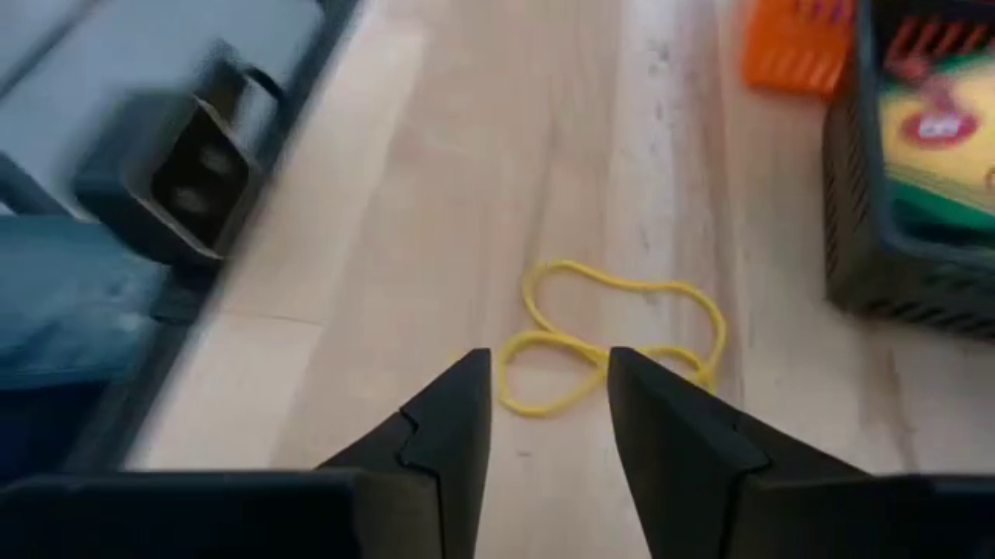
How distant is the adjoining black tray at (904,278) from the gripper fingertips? ~4.1 inches.
